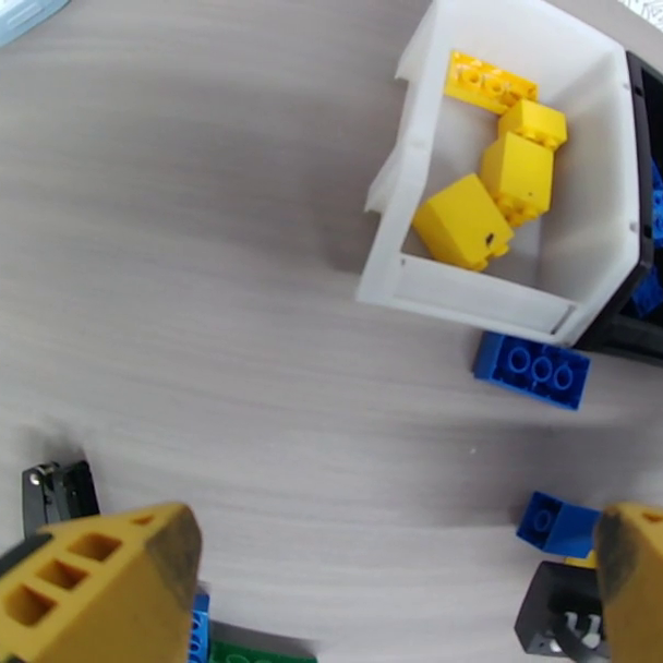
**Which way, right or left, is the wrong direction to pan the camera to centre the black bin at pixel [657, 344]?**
left

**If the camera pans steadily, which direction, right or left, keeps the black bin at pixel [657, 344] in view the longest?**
right

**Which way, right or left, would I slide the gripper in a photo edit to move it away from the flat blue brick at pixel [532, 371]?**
left

